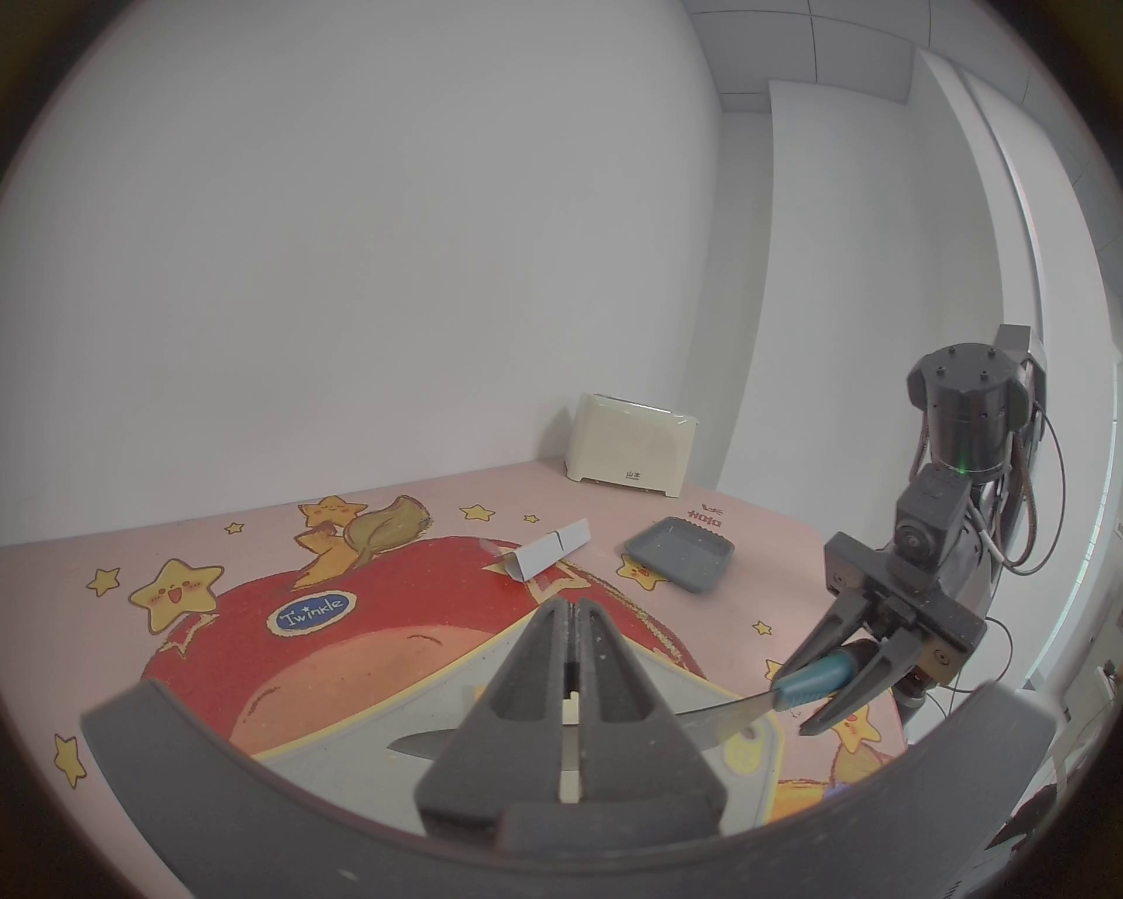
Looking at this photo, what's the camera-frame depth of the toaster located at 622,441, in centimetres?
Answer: Around 56.4 centimetres.
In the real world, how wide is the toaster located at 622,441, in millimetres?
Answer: Around 157 millimetres.
